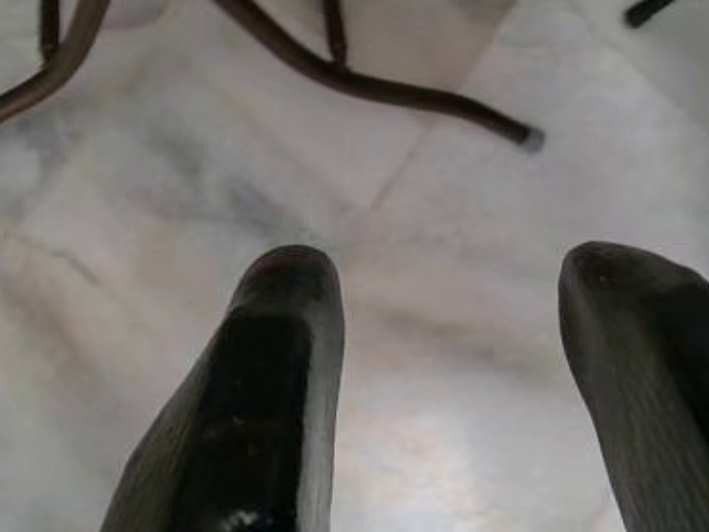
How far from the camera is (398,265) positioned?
71.7cm

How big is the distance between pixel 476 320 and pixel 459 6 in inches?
13.47

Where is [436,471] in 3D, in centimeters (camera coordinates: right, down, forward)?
(7.0, 17.5, 66.5)

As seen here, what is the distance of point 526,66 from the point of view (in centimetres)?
79.2

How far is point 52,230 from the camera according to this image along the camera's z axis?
73.6 cm

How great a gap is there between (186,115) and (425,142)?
0.24 m

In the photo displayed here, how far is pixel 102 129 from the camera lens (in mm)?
769

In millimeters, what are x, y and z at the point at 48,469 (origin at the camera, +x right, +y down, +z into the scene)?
(-260, 173, 671)

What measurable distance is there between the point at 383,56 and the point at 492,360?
32.8 cm

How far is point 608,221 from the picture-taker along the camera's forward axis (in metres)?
0.75

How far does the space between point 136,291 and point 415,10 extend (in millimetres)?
405

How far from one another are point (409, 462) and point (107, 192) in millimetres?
379

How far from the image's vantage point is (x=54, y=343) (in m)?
0.70

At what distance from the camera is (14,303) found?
0.72 meters

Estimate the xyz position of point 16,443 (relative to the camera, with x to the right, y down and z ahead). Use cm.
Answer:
(-29.1, 15.2, 67.8)

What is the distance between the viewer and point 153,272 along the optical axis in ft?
2.36

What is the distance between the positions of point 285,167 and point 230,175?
0.05 m

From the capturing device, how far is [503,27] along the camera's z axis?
2.637 ft
